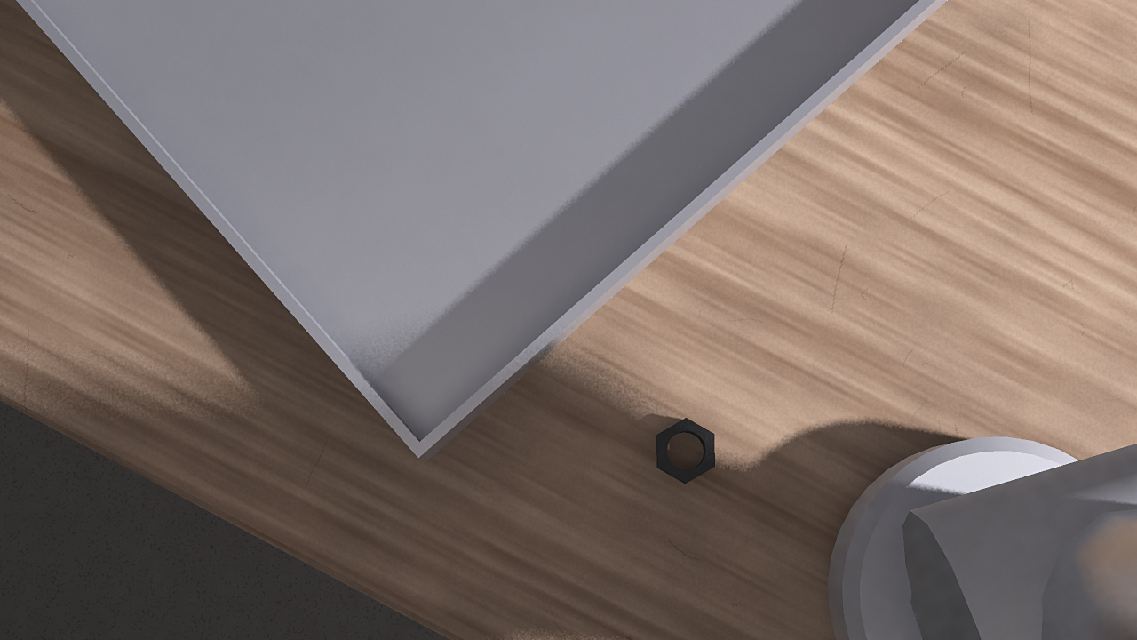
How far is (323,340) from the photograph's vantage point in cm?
50.3

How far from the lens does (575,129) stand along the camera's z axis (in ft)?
1.76

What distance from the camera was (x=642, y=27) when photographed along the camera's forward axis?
0.54 meters

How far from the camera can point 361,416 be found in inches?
20.82

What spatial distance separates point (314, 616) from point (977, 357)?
2.240ft

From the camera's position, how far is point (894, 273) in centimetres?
53.4

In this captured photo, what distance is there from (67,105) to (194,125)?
39 mm

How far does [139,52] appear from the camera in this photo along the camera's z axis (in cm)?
53.8

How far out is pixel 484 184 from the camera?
1.751 feet

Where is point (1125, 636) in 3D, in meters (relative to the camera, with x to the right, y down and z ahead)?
(0.096, 0.054, 0.317)

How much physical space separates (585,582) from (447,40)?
0.533 feet

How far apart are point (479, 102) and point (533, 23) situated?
28 millimetres

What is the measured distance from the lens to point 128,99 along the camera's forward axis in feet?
1.76

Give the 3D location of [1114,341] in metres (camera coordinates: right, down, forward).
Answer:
(0.158, 0.006, 0.532)
